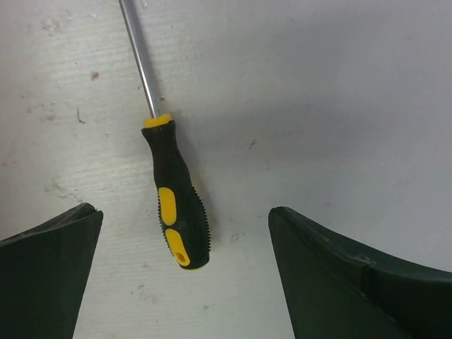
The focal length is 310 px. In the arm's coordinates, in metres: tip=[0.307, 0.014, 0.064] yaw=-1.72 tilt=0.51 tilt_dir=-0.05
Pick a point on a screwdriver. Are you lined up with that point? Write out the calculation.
Screwdriver: at (181, 213)
Where the gripper would land: (187, 177)
Gap right in the picture: about -0.003 m
Gap up in the picture: about -0.020 m
Picture right, in the arm's axes = (cos(yaw), sin(yaw)) = (cos(-1.72), sin(-1.72)) = (-0.149, -0.989)
Picture up, in the arm's axes = (-sin(yaw), cos(yaw)) = (0.989, -0.149)
Move = gap right * picture right + gap up * picture up = -0.003 * (-0.149, -0.989) + (-0.020) * (0.989, -0.149) = (-0.019, 0.006) m
Target = tip + move = (0.307, 0.014) + (-0.019, 0.006) = (0.288, 0.020) m
Distance to move = sqrt((-0.019)^2 + 0.006^2) = 0.01992 m
Lined up (within 0.02 m)? 0.01992 < 0.02, so yes
